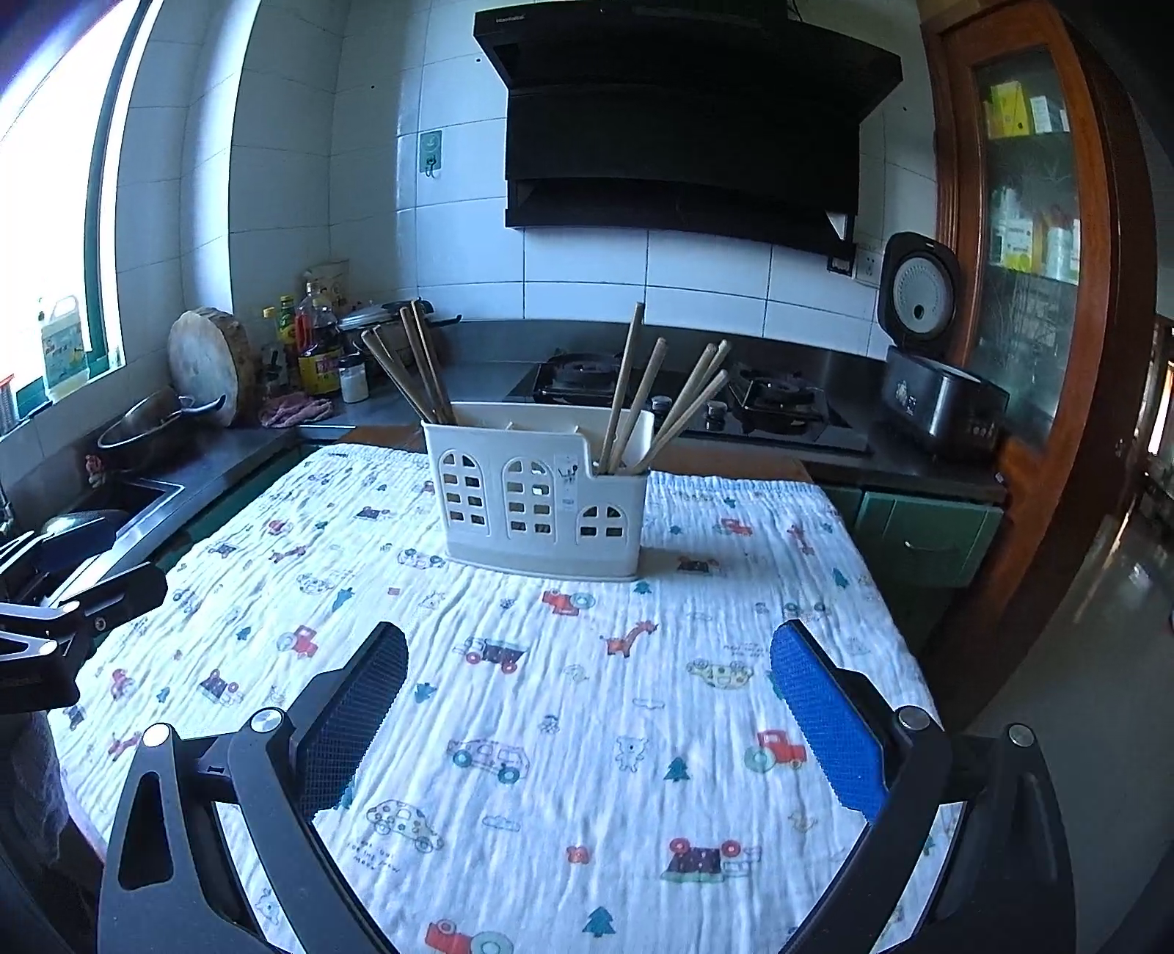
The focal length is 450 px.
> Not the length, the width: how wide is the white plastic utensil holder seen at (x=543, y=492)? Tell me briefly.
I'd estimate 18.5 cm.
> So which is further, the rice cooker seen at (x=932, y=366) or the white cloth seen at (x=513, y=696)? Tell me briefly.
The rice cooker, it's more distant.
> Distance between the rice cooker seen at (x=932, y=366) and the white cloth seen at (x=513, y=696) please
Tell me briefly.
Roughly 97.0 cm.
